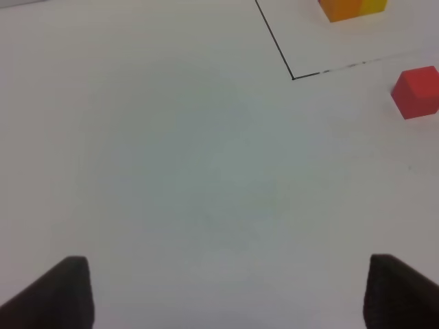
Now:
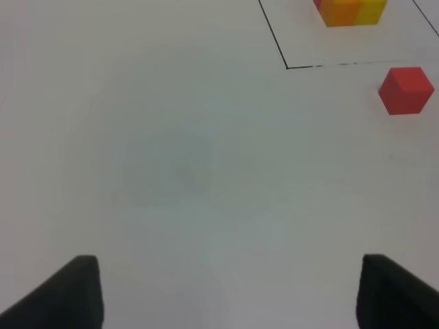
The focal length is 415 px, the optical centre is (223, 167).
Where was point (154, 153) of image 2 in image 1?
[170, 195]
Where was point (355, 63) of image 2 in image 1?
[364, 62]
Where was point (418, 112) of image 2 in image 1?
[433, 113]
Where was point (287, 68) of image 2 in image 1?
[293, 78]
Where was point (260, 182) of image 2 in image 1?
[278, 214]
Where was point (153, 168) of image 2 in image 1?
[171, 212]
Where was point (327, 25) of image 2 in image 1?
[330, 20]
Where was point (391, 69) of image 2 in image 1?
[403, 72]
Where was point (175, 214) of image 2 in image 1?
[199, 259]
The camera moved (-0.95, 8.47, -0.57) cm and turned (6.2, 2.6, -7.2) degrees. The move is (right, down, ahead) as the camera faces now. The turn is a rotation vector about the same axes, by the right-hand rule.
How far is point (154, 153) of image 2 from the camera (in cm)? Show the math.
In image 1: (170, 195)
Lens distortion: small
Corrected for the turn = (170, 195) rotated by (-6.2, -2.6, 7.2) degrees = (144, 233)
Disparity in y = 233 − 153 = 80 px
Pixels from centre = 233 − 167 = 66 px
Depth = (focal length × move down − pixels from centre × move ahead) ÷ disparity = (415 × 8.47 − 66 × (-0.57)) ÷ 80 = (3515.05 − (-37.62)) ÷ 80 = 3552.67 ÷ 80 = 44.4 cm
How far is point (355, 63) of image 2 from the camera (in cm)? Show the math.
In image 1: (364, 62)
Lens distortion: small
Corrected for the turn = (364, 62) rotated by (-6.2, -2.6, 7.2) degrees = (350, 126)
Disparity in y = 126 − 63 = 63 px
Pixels from centre = 126 − 167 = -41 px
Depth = (focal length × move down − pixels from centre × move ahead) ÷ disparity = (415 × 8.47 − (-41) × (-0.57)) ÷ 63 = (3515.05 − 23.37) ÷ 63 = 3491.68 ÷ 63 = 55.4 cm
